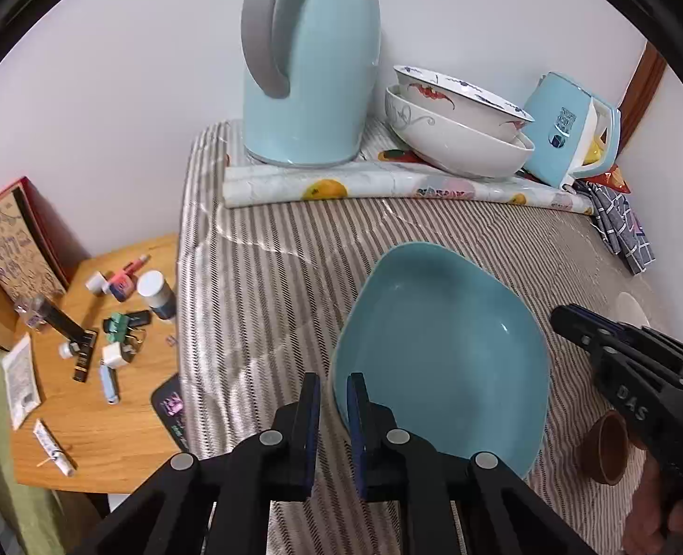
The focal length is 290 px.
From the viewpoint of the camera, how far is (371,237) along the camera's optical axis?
234 mm

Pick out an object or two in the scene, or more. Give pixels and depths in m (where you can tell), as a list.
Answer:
- brown cup (607,447)
- wooden side table (134,428): 0.241 m
- teal squarish plate (445,353): 0.161 m

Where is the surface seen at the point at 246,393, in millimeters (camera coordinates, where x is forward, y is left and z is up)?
(151, 55, -66)

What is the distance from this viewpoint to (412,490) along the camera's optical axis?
0.167ft

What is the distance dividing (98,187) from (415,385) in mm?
468

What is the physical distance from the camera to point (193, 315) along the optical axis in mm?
170

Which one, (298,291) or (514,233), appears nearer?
(298,291)

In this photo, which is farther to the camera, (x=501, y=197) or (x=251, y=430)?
(x=501, y=197)

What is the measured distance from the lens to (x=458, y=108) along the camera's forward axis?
23.4 cm

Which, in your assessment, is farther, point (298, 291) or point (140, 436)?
point (140, 436)

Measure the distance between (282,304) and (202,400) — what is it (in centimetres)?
8.1

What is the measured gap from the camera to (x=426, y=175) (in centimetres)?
26.3

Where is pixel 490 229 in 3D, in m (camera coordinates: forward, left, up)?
(0.278, -0.159, 0.054)

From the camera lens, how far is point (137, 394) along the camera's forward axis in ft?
0.871

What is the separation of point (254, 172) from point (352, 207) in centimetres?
9.5

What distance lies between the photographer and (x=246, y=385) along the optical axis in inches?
6.03

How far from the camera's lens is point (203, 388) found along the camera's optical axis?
0.147 m

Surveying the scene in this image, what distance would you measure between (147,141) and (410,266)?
0.364m
